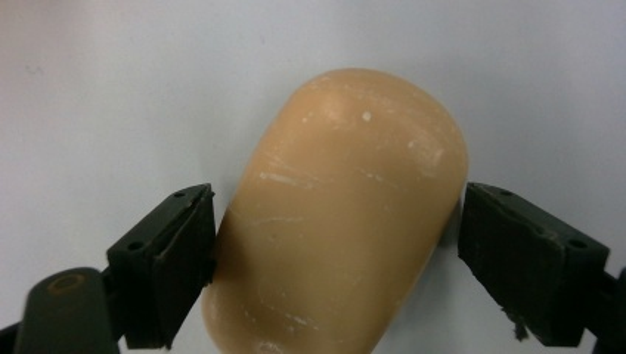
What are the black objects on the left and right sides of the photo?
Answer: Gripper fingers
Range to the spot at pixel column 322, row 126 in centimetres?
Answer: 9.1 centimeters
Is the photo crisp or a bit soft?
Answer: A bit soft
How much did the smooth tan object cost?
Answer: Can't tell from the photo
distance from camera to the tan bun near column 335, row 214 in centimetres?
Answer: 9.2 centimeters
Is distance camera to the spot at pixel column 316, row 335 smaller than 5.5 centimeters?
Answer: nope
